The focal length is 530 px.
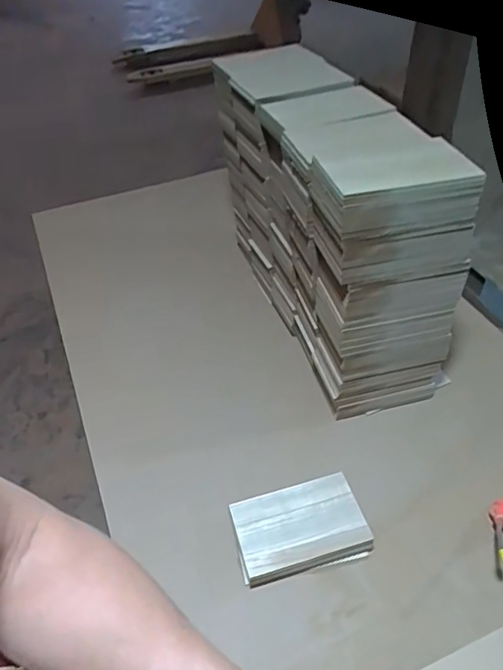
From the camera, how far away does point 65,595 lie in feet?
1.087

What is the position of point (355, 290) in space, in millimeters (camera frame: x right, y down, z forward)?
(126, -54, 638)

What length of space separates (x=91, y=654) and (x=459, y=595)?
487mm

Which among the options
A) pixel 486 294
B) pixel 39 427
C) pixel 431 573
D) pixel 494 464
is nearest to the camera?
pixel 431 573

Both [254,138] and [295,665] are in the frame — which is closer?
[295,665]

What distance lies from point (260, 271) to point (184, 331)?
0.431 meters

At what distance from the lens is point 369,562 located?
667 millimetres

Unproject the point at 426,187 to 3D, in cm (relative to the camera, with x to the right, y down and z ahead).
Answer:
(18.4, -15.5, 55.2)

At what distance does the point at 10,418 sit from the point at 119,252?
2.480 ft

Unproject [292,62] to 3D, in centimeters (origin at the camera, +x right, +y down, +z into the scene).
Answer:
(6.7, -44.8, 86.2)

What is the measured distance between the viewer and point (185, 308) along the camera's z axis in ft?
4.631

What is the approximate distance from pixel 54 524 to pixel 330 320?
1.532ft

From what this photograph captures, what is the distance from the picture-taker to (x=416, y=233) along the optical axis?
0.597 m

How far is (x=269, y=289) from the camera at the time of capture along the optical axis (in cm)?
103.6

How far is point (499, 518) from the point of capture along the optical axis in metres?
0.669

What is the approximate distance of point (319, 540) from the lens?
2.135ft

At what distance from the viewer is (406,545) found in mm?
688

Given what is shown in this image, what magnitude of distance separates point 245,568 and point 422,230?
448mm

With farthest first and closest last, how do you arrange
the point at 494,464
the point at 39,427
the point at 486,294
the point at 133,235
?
the point at 486,294 > the point at 39,427 > the point at 133,235 > the point at 494,464

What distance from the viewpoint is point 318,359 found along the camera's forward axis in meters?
0.816

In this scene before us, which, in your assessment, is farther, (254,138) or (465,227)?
(254,138)

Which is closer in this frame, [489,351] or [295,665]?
[295,665]

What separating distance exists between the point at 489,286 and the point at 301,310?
4.768ft
